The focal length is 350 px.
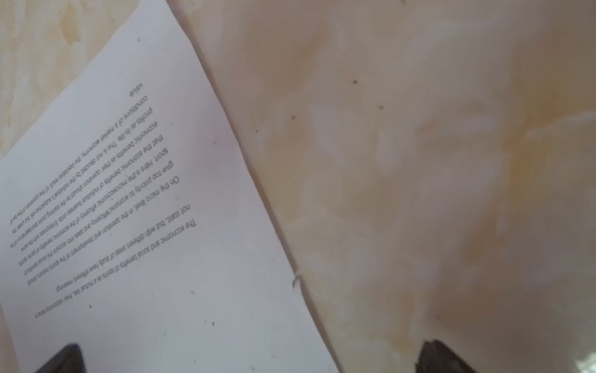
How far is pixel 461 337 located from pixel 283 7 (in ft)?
0.377

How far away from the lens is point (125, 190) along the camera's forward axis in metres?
0.158

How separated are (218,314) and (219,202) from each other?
1.74 inches

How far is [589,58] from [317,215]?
82mm

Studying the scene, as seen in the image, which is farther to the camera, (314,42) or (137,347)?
(137,347)

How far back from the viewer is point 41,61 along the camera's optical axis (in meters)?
0.175

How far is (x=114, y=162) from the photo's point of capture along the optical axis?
16.0cm

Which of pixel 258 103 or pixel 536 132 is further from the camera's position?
pixel 258 103

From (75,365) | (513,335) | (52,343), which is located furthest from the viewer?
(52,343)

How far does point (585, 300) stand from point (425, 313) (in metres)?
0.038

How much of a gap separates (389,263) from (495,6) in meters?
0.075

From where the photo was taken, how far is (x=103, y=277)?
0.169m

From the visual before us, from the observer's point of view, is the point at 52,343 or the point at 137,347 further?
the point at 52,343

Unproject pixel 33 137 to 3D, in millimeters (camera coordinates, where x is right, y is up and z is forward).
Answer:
(-156, 27, 183)

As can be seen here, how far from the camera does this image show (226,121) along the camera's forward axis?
0.135 metres

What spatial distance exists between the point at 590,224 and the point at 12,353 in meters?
0.299

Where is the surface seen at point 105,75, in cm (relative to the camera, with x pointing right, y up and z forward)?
(-9.5, 5.1, 15.7)

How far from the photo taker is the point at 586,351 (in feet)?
0.336

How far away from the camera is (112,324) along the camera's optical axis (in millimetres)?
170

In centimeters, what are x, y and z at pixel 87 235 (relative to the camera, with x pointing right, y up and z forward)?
(-11.2, -2.5, 17.1)

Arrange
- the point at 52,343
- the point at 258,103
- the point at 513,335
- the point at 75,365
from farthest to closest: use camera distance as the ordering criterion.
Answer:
the point at 52,343
the point at 258,103
the point at 513,335
the point at 75,365

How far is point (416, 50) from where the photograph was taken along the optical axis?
10.8cm

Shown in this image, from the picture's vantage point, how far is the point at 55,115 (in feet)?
0.569
